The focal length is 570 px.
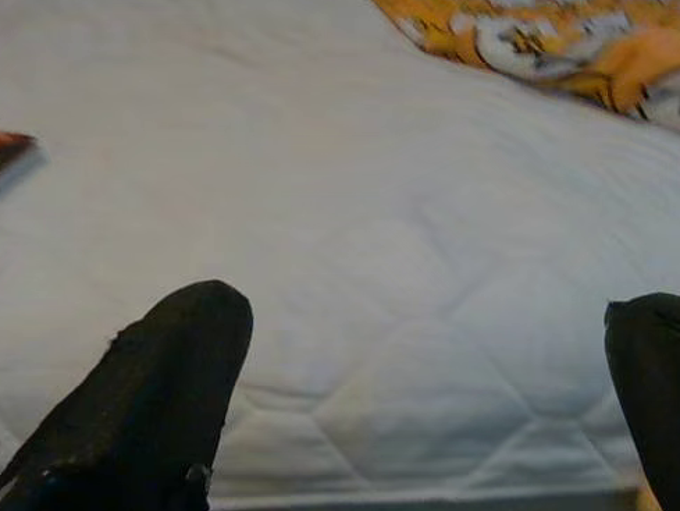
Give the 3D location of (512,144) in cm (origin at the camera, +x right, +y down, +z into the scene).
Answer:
(18.5, -11.9, 60.3)

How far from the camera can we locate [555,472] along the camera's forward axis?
0.38 m

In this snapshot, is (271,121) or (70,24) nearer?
(271,121)

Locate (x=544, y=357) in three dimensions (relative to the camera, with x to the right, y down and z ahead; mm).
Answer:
(141, 70, 382)

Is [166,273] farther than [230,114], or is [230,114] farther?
[230,114]

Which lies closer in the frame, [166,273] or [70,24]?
[166,273]

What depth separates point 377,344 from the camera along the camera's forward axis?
37.5cm

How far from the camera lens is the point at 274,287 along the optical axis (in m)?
0.40

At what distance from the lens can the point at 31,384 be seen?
0.35 m

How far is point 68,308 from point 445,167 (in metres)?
0.35

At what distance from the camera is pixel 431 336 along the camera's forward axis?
1.253 feet

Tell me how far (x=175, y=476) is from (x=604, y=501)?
421 millimetres

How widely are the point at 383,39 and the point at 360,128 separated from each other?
1.123ft

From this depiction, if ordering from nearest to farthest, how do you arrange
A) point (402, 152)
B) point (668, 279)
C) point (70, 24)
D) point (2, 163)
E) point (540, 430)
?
point (540, 430)
point (668, 279)
point (2, 163)
point (402, 152)
point (70, 24)

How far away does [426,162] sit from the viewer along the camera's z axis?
1.832 feet

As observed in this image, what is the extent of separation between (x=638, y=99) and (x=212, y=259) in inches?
21.42

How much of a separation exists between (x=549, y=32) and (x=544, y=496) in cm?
80.7

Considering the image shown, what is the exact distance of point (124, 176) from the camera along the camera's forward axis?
50.8cm

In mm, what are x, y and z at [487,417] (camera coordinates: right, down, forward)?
(98, 107, 367)

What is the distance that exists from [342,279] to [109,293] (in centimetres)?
15.7

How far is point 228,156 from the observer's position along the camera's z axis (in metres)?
0.55

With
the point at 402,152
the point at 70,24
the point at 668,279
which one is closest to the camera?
the point at 668,279

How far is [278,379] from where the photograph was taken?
35.8 cm
